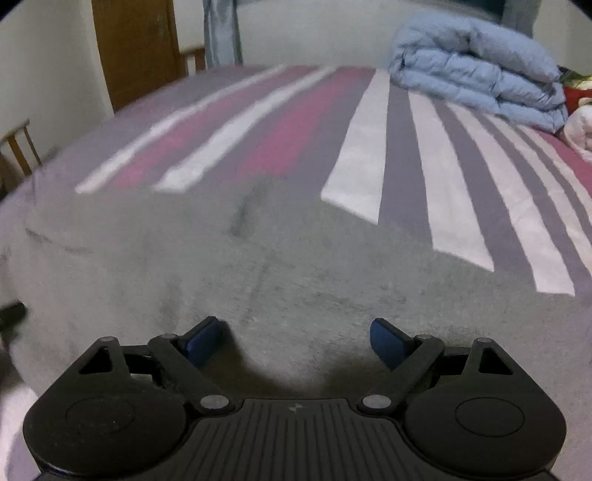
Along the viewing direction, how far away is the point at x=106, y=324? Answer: ~15.5 centimetres
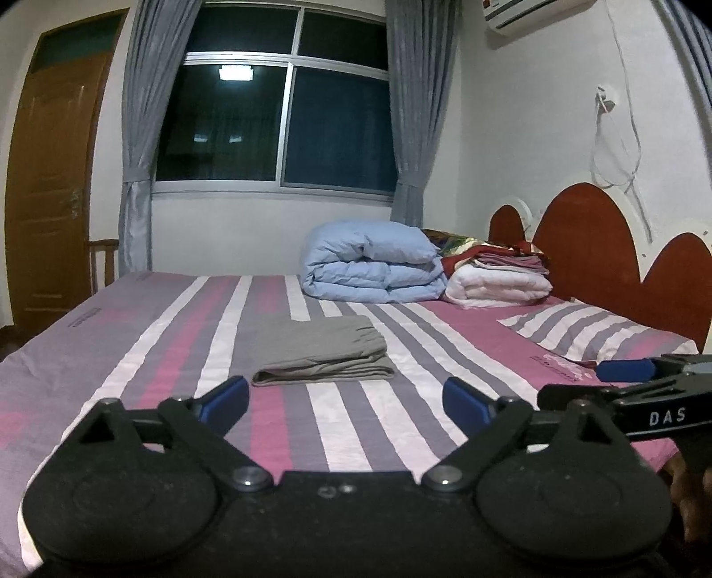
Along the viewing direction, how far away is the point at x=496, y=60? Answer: ~152.9 centimetres
